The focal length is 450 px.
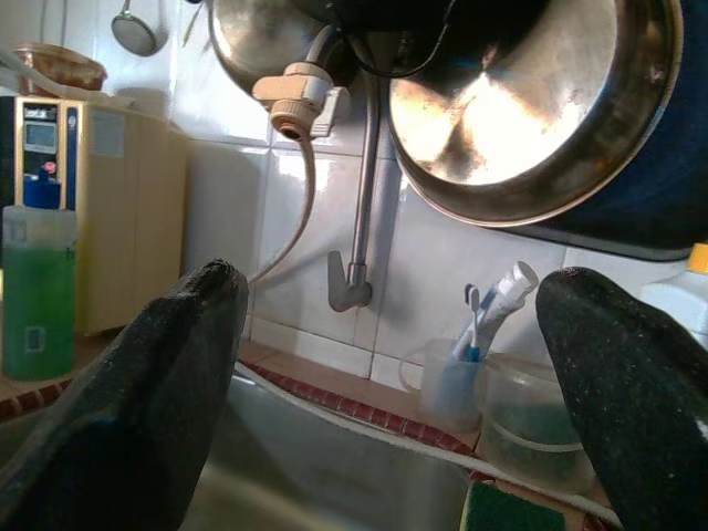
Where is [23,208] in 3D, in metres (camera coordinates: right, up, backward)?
(-0.328, 0.050, -0.436)

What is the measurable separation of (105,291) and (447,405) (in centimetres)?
42.6

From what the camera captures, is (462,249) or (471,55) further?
(462,249)

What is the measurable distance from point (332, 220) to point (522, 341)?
273 millimetres

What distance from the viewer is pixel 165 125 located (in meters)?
0.59

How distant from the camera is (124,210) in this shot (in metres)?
0.55

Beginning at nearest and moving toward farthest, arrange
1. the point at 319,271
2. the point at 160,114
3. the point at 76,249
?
the point at 76,249 → the point at 319,271 → the point at 160,114

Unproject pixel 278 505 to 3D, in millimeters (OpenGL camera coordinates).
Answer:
(-93, -293, -526)

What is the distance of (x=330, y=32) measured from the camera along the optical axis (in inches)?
15.37

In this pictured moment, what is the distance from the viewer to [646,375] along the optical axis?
6.7cm

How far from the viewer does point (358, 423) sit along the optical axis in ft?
1.56

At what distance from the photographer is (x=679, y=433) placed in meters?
0.06

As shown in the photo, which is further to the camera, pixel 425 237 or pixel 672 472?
pixel 425 237

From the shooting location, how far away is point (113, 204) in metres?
0.53

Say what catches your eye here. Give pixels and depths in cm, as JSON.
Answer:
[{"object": "large metal pan", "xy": [520, 105], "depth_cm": 38.9}]

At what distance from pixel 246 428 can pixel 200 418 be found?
521 mm

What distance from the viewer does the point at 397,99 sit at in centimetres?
47.0
